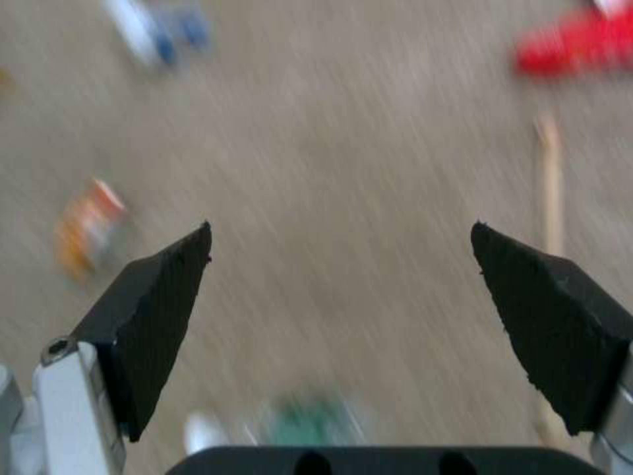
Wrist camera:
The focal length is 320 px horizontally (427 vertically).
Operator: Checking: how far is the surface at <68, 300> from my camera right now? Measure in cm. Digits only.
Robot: 39.1
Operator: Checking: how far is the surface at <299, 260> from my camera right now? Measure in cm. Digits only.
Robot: 35.7
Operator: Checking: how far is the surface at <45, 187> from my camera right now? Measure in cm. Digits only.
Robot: 45.3
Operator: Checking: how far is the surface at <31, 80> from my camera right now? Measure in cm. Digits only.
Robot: 53.0
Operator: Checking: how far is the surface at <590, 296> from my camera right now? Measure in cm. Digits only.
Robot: 8.2
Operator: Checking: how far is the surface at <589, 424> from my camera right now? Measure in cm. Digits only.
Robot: 7.8
